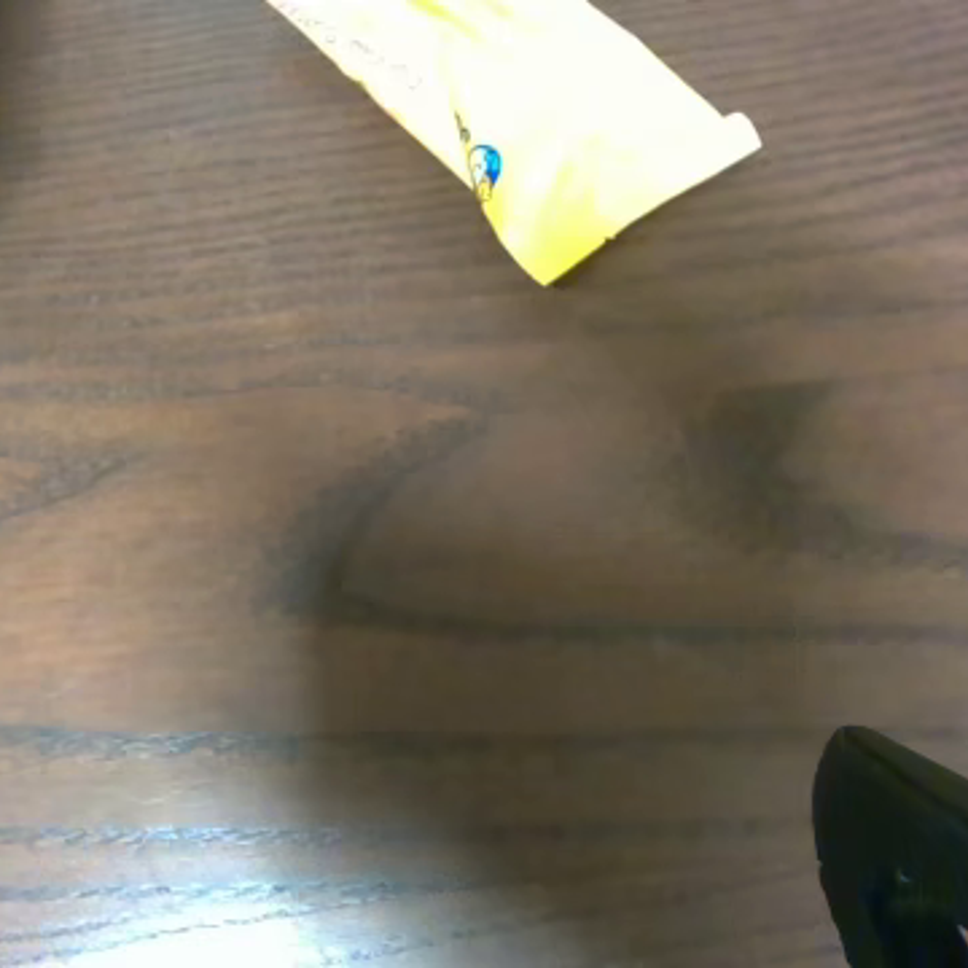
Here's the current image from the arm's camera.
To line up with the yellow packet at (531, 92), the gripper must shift right.
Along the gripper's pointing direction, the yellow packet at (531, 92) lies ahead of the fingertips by 134 millimeters.
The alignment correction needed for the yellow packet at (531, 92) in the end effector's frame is 32 millimeters to the right and 69 millimeters up.
